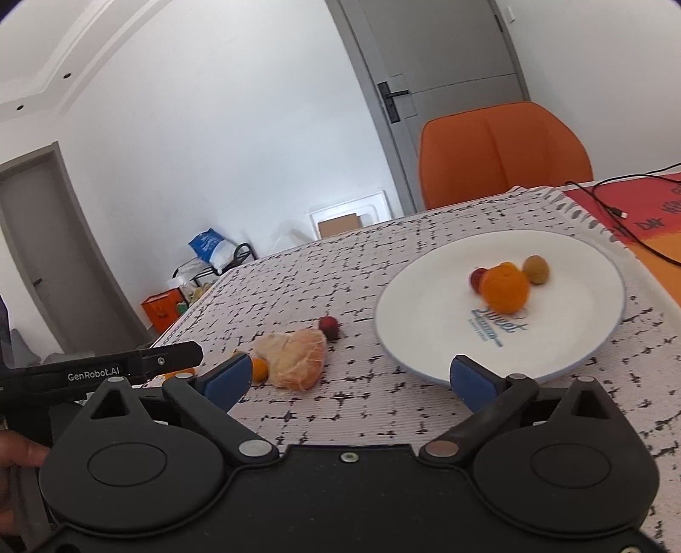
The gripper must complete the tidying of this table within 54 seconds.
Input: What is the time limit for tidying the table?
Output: 54 seconds.
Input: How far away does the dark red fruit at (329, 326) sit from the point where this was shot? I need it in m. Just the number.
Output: 0.31
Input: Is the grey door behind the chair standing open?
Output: No, the door behind the chair is closed.
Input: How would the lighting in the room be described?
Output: Bright and fairly even indoor lighting.
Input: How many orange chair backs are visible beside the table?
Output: There is one orange chair back visible.
